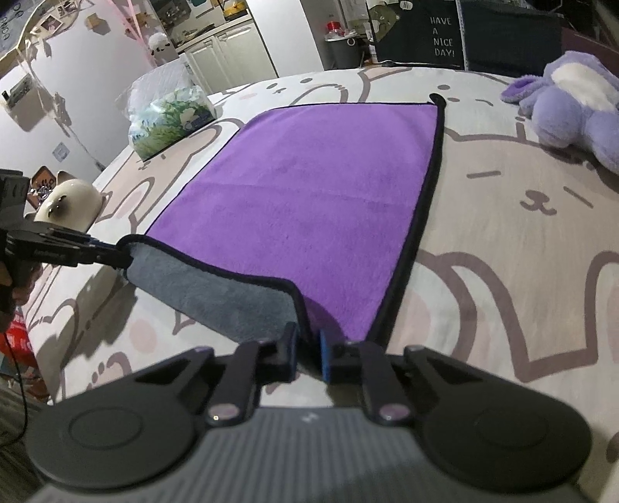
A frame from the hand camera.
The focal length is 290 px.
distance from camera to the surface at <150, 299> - 10 in.
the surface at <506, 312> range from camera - 6 in.
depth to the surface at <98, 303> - 11 in.
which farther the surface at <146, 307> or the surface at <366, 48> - The surface at <366, 48>.
